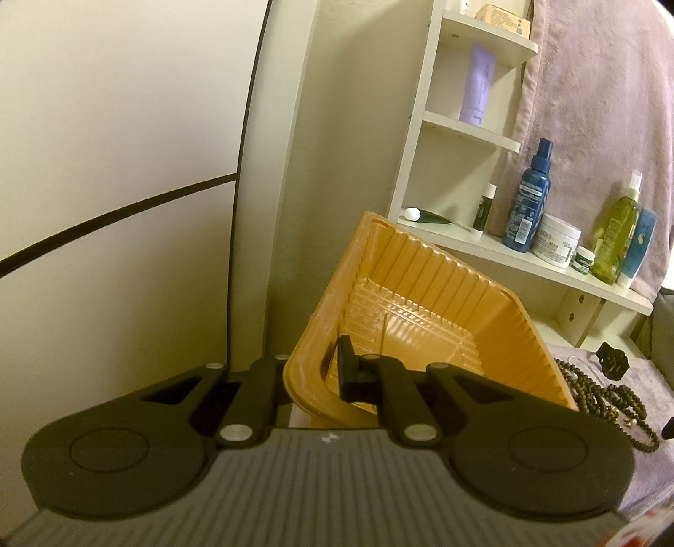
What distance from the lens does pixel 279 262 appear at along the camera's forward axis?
505 mm

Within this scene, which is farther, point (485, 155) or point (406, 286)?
point (485, 155)

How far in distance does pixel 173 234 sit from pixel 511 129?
44.1 cm

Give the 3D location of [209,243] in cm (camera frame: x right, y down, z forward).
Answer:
(-15.6, -2.7, 38.5)

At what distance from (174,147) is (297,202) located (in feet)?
0.740

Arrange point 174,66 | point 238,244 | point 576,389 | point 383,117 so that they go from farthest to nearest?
point 238,244 > point 383,117 > point 576,389 > point 174,66

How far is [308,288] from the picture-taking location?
516 millimetres

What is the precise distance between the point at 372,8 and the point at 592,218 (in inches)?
17.26

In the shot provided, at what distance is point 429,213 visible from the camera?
372 mm

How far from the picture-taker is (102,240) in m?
0.203

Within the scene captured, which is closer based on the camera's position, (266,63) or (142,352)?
(142,352)

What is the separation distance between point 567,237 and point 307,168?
373mm

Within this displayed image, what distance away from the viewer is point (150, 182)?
0.243 m

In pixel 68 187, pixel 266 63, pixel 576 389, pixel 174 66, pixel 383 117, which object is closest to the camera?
pixel 68 187

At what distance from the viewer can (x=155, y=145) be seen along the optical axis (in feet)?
0.766

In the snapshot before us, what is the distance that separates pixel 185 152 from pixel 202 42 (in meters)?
0.117

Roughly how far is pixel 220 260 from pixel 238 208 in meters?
0.079

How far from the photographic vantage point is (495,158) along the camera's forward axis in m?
0.362

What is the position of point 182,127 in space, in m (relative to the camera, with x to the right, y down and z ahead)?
(-0.144, -0.134, 0.259)

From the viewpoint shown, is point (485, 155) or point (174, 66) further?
point (485, 155)

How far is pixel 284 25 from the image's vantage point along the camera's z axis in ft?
1.027

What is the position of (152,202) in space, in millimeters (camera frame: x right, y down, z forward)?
(-166, -58, 254)

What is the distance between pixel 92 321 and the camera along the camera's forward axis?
20.5 centimetres
